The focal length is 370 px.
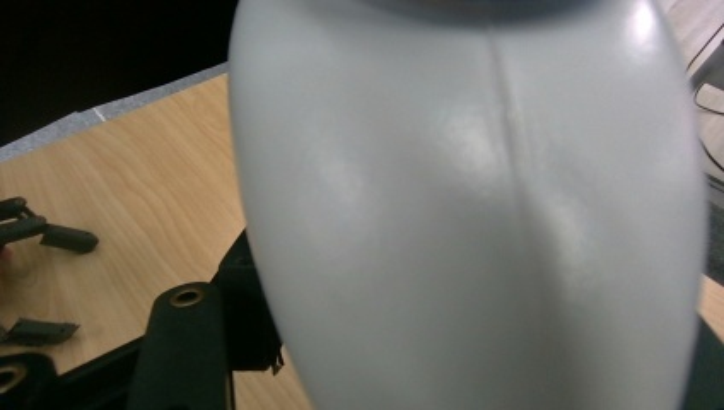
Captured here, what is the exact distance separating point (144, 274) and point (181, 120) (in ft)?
0.712

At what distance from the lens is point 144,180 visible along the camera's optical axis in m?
0.412

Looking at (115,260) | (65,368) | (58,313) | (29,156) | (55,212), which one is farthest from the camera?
(29,156)

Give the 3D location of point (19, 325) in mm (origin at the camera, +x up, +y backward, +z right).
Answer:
(-90, -278, -257)

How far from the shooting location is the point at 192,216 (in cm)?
38.7

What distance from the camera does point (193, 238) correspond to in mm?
371

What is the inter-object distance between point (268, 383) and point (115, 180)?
0.288m

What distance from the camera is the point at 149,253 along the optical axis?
35.9cm

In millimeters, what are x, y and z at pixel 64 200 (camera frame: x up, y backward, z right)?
(6, -392, -316)

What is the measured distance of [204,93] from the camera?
508 millimetres

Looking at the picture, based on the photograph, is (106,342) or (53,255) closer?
(106,342)

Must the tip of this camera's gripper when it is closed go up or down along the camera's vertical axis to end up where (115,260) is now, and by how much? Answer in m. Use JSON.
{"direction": "down", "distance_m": 0.044}

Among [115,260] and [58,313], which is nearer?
[58,313]

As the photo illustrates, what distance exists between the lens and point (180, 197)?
401 mm

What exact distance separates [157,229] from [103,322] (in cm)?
9.7

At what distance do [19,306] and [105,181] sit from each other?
144 mm

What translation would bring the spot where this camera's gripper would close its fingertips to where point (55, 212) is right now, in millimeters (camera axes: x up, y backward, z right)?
(1, -270, -326)

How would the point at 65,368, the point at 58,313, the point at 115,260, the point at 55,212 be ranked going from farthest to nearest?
1. the point at 55,212
2. the point at 115,260
3. the point at 58,313
4. the point at 65,368

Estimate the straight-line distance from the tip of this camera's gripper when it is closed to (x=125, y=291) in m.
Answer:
0.324

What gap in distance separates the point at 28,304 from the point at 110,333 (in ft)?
0.276

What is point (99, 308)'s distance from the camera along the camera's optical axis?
12.79 inches

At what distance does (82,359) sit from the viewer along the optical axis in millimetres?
300

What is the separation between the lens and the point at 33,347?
0.296 meters

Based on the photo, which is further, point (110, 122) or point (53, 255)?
point (110, 122)

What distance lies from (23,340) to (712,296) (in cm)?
60.6

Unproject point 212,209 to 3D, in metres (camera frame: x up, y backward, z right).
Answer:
(-0.004, -0.393, -0.157)
